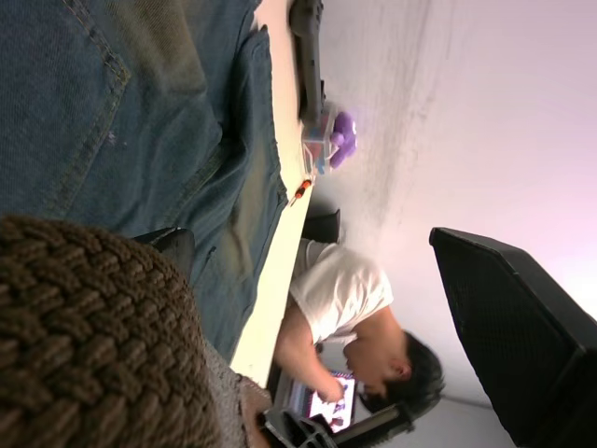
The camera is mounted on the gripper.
How far away from the viewer does the spot at pixel <61, 149> sit? (in cm)
Answer: 17.2 centimetres
Let me know how far beyond the spot at pixel <68, 121> the spot at pixel <249, 236> sits along the viewing direction. (in cm)
Answer: 26.0 centimetres
Report the depth value at the spot at pixel <129, 247>. (in cm)
Answer: 6.2 centimetres
Answer this for the image: the spot at pixel <310, 119> closer to the camera than the spot at pixel <120, 161>? (Y/N)
Answer: N
Report the depth value at the spot at pixel <135, 218>. (in cm)
Answer: 22.5 centimetres
